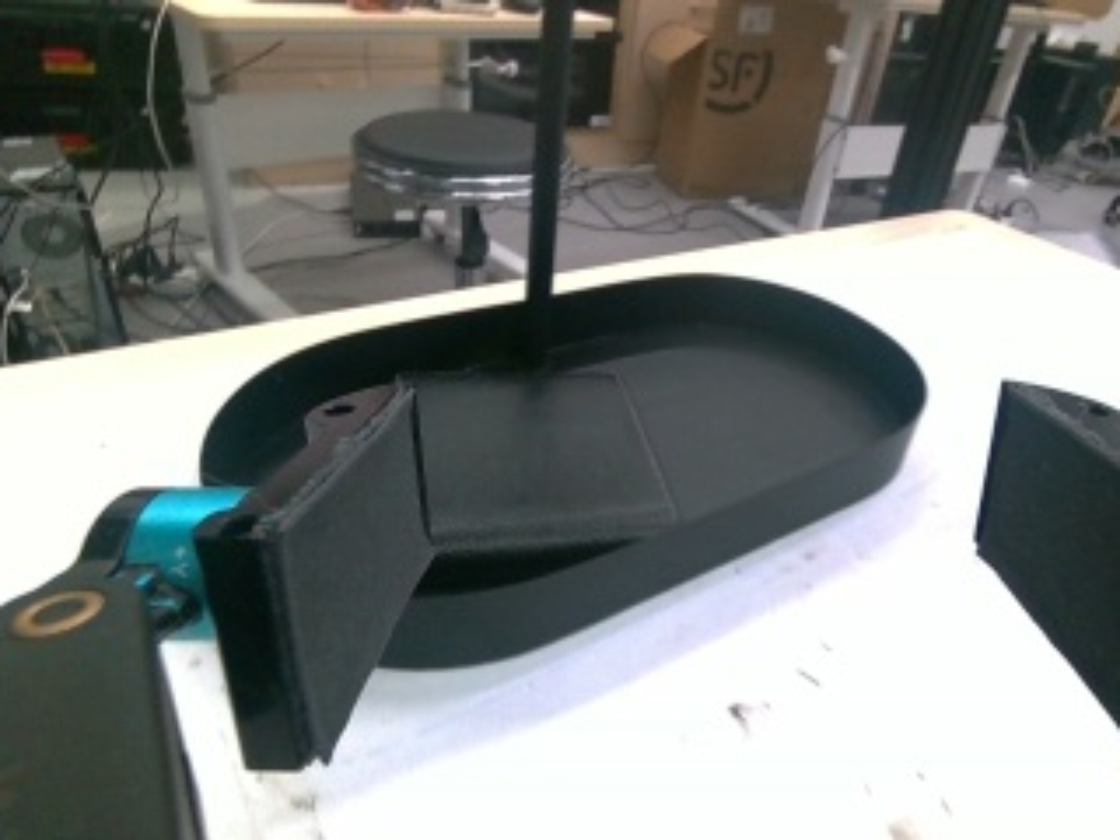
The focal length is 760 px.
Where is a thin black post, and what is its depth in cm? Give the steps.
Location: (918, 190)
Endpoints: (917, 99), (974, 117)
Size in the image = √((974 − 917)² + (117 − 99)²) = 60 px
True size ≈ 10.4 cm
Distance = focal length × true size / size in the image = 760 × 10.4 / 60 = 131.7 cm
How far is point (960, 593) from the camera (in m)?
0.269
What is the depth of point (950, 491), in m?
0.321
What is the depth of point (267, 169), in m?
2.178
